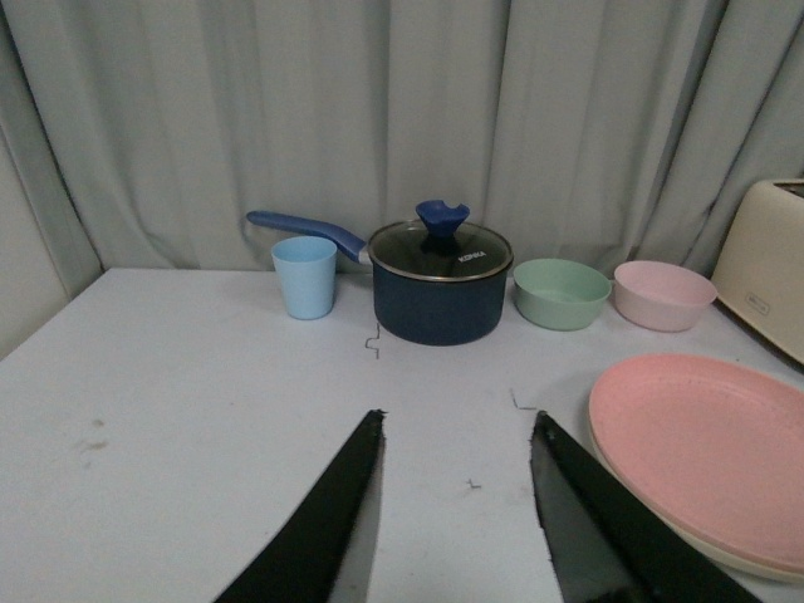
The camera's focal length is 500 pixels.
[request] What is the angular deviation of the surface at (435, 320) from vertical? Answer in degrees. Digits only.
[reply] 6
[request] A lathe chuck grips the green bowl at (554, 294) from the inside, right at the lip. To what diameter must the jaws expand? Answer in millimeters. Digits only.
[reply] 111
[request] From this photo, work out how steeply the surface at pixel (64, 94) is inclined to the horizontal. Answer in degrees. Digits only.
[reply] 85
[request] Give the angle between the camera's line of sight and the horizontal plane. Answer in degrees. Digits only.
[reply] 30
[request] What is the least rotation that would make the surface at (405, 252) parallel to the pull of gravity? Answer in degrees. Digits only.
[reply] 85
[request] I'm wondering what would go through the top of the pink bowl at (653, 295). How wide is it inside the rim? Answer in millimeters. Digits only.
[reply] 112
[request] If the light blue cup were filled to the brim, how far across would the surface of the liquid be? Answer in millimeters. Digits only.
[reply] 68
